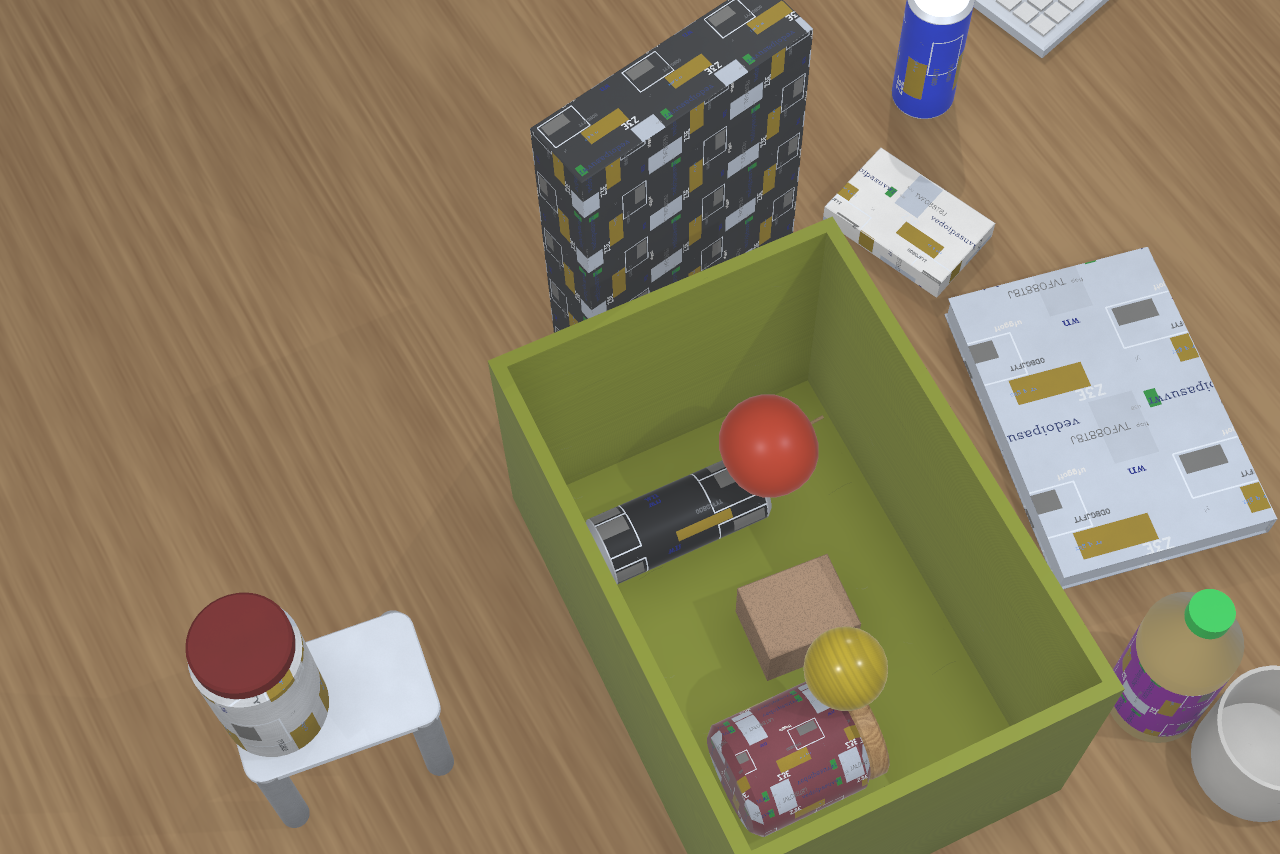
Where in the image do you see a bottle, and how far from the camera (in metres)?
(1177, 664), 1.273 metres

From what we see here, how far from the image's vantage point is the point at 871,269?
5.146 ft

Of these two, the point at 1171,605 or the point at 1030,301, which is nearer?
the point at 1171,605

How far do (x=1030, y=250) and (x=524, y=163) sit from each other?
16.77 inches

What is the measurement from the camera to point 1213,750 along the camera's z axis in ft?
4.354

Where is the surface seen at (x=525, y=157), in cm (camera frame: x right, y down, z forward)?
(-9.7, -22.7, 162.4)

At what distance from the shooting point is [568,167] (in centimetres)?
127.3

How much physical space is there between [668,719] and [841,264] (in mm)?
349

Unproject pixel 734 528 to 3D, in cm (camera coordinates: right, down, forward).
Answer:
(7.0, 7.6, 143.3)

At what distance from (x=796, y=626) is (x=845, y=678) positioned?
10.9cm

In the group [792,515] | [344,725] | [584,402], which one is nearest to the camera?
[344,725]

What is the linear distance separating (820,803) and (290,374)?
1.792 feet

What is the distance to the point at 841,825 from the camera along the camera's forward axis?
1141mm

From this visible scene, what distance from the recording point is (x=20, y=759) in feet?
4.580

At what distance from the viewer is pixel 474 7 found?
5.564ft

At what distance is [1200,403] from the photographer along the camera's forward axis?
58.26 inches

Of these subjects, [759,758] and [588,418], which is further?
[588,418]

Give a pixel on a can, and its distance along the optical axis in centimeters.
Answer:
(674, 521), 141.3 centimeters

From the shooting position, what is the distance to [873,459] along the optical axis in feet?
4.725
